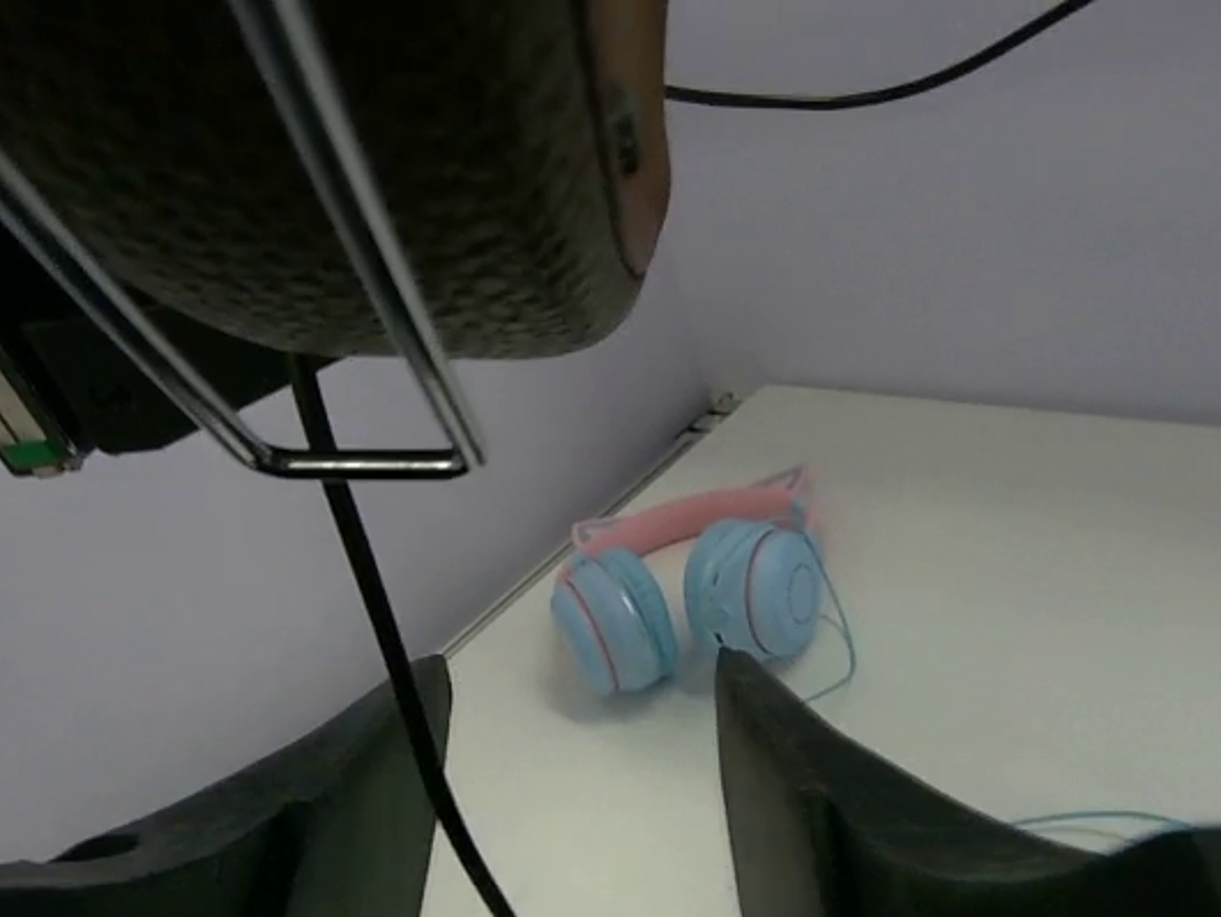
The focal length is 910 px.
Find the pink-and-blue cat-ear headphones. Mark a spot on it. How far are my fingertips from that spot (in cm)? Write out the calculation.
Where the fingertips would meet: pixel (580, 677), depth ≈ 14.9 cm
Pink-and-blue cat-ear headphones: pixel (754, 570), depth ≈ 47.2 cm
Ahead = object depth - fingertip depth = 47.2 - 14.9 = 32.3 cm
Right of the fingertips ≈ 7.9 cm
Down from the fingertips ≈ -1.4 cm
Straight-line distance = sqrt(ahead^2 + right^2 + down^2) = sqrt(32.3^2 + 7.9^2 + (-1.4)^2) = 33.3 cm
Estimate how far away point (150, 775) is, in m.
0.564
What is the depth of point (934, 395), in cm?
69.1
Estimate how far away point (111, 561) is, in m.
0.524
